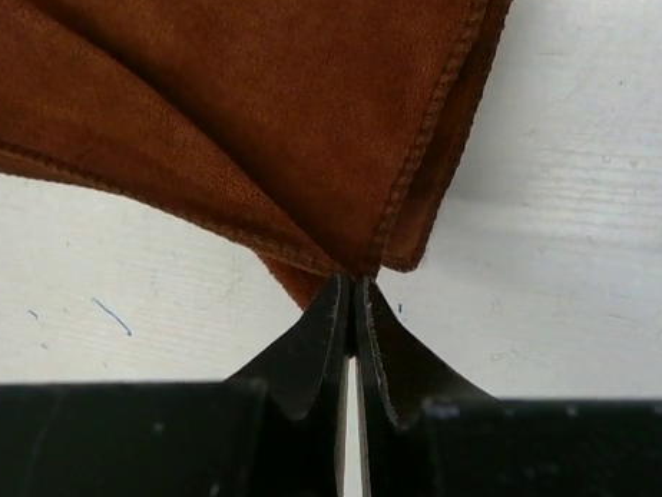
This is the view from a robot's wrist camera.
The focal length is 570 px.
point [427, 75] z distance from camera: 18 centimetres.
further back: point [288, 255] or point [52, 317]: Point [52, 317].
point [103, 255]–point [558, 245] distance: 19 centimetres.
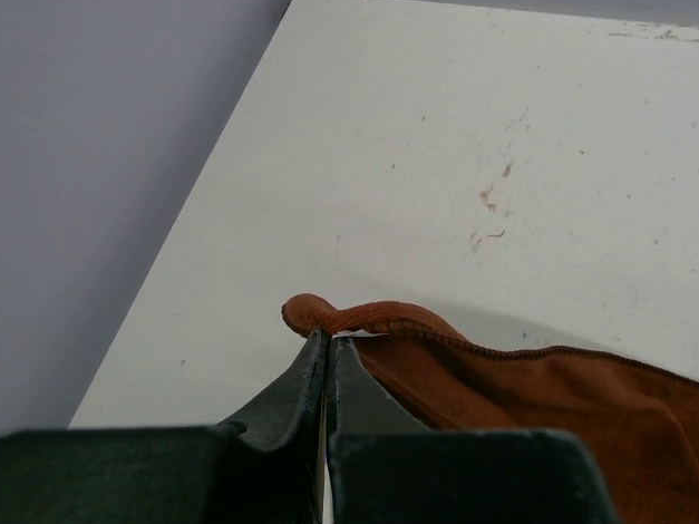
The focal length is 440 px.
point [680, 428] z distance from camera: 31 centimetres.
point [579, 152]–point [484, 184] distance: 9 centimetres.
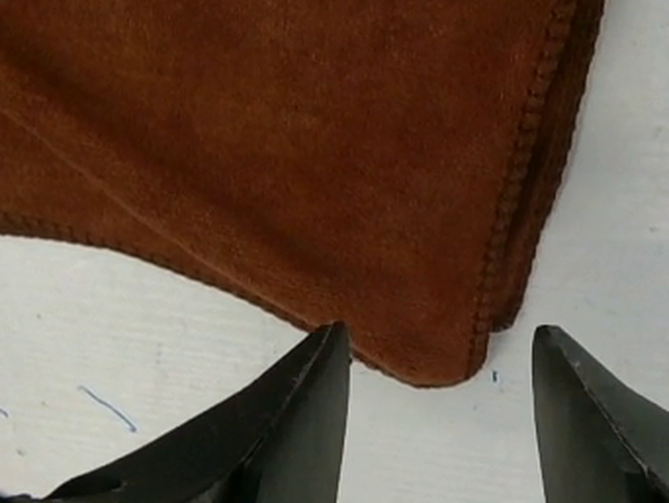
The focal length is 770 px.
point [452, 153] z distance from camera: 19 centimetres.
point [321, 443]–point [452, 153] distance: 10 centimetres.
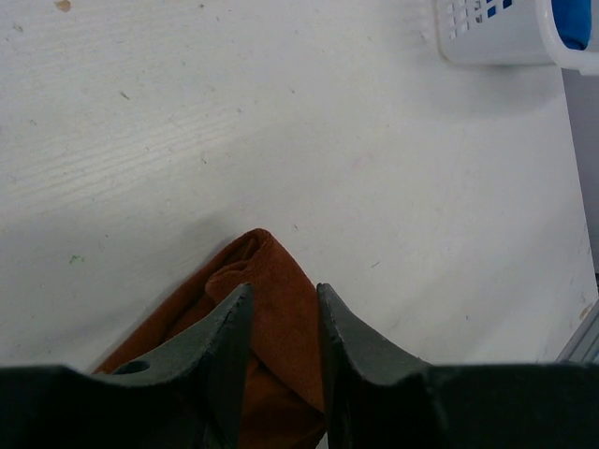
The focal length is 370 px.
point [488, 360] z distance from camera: 39 centimetres.
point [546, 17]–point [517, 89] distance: 20 centimetres.
